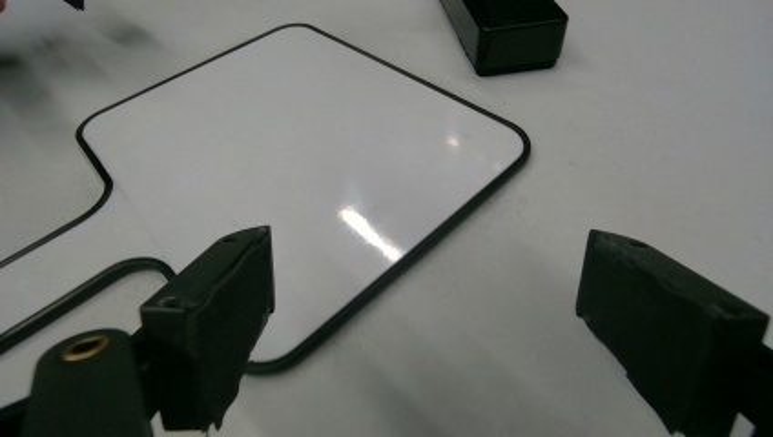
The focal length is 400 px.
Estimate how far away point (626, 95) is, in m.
0.21
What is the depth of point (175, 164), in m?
0.20
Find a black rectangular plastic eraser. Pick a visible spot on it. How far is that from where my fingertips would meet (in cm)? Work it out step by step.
Where the fingertips would meet: at (417, 241), depth ≈ 11.2 cm
Black rectangular plastic eraser: at (511, 31), depth ≈ 21.2 cm
Ahead = object depth − fingertip depth = 21.2 − 11.2 = 10.0 cm
Right of the fingertips ≈ 5.9 cm
Down from the fingertips ≈ -10.7 cm
Distance = √(ahead² + right² + down²) = √(10.0² + 5.9² + (-10.7)²) = 15.8 cm
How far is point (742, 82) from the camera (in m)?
0.21
